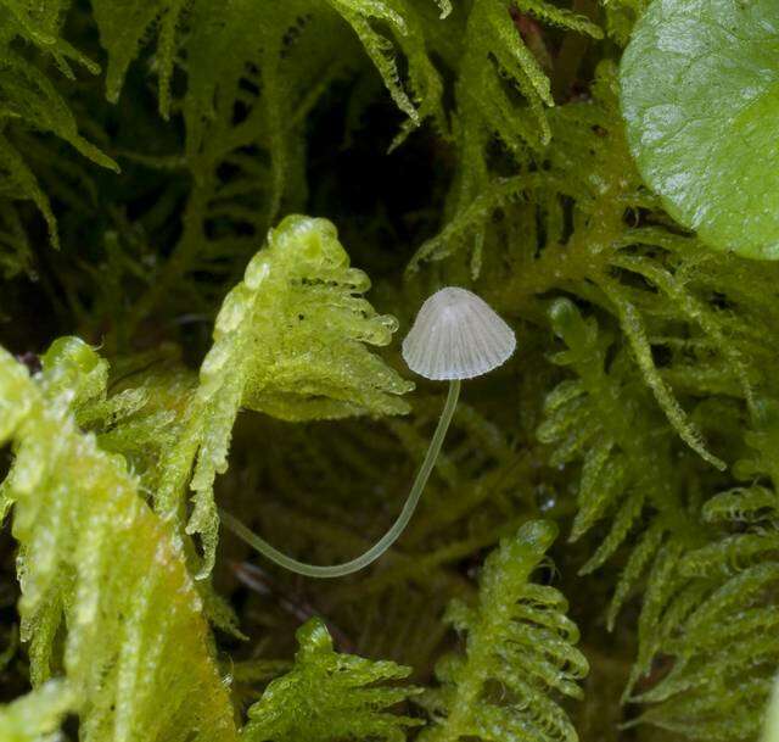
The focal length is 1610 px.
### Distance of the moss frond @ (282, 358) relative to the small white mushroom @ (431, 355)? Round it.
It's about 1 cm.

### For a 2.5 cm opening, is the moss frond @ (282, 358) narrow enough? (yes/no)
Yes

